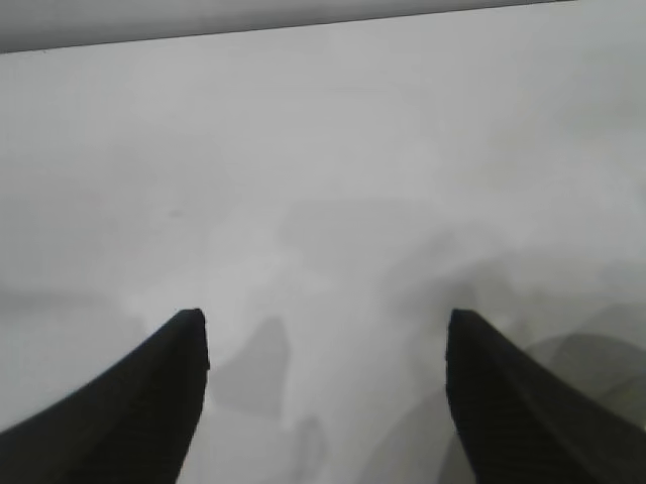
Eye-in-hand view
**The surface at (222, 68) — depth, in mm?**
286 mm

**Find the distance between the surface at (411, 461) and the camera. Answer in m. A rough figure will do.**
0.26 m

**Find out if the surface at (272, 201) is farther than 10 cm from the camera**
Yes

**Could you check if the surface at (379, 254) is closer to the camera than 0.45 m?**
Yes

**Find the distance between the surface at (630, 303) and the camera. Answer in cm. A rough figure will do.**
34 cm

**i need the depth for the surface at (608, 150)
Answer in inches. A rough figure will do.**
15 in

